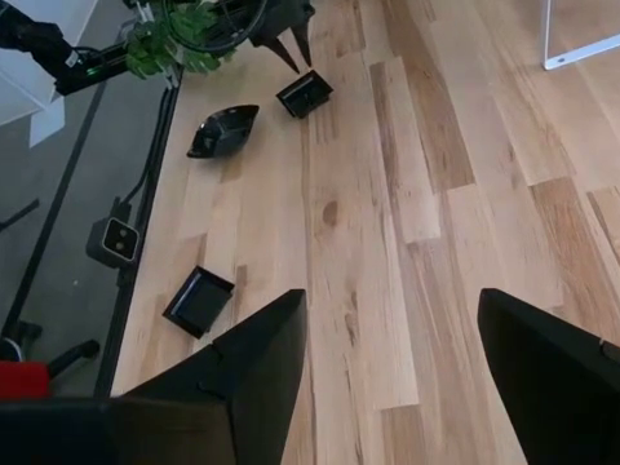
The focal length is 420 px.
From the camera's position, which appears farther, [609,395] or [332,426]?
[332,426]

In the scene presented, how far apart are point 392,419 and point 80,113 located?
3.063m

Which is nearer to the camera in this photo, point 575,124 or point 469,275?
point 469,275

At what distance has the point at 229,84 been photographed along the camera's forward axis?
2.165 feet

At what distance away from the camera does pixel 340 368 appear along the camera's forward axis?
361 mm

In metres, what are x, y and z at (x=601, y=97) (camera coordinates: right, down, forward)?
(0.290, -0.135, 0.383)

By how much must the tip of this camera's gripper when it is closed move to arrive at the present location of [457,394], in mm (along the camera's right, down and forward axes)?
(91, 107, 204)

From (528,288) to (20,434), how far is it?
13.95 inches

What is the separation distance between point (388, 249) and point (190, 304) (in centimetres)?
21.3

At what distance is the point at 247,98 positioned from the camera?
621 millimetres

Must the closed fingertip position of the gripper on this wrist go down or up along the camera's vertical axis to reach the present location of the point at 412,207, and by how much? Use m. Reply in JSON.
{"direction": "up", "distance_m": 0.044}

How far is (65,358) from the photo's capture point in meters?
1.679

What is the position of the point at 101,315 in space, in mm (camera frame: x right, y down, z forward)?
(-836, 337, 1795)

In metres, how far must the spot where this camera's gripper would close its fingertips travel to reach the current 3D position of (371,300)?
0.280

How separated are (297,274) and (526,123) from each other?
0.922 ft

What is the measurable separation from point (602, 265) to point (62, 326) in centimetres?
202.4

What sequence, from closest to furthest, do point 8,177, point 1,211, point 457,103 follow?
point 457,103 → point 1,211 → point 8,177

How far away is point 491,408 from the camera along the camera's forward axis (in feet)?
0.972

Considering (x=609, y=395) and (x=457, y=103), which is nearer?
(x=609, y=395)

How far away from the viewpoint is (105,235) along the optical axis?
0.501m

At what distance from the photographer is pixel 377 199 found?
1.427 feet

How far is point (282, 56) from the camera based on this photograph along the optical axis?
0.533m

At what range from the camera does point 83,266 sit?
2007 millimetres

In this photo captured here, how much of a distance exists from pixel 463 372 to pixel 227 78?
1.823ft

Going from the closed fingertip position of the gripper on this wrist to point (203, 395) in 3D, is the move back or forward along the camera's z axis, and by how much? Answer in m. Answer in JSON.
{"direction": "back", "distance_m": 0.048}

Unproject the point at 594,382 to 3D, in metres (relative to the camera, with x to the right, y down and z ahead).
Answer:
(0.042, 0.022, 0.057)

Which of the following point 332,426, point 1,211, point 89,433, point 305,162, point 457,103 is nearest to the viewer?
point 89,433
